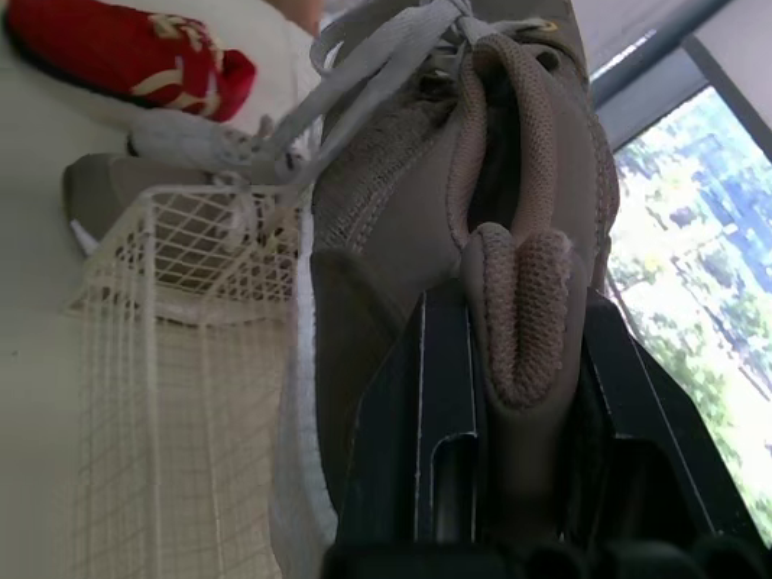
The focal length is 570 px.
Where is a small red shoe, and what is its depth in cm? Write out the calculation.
Location: (149, 60)
Edge pixels: (118, 98), (137, 10)
Apparent span = sqrt((137 - 118)^2 + (98 - 10)^2) = 90 px
Actual span: about 6.3 cm
Depth = focal length * actual span / apparent span = 570 * 6.3 / 90 = 39.9 cm
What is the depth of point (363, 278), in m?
0.10
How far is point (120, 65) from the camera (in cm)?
39.0
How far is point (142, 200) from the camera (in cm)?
27.4
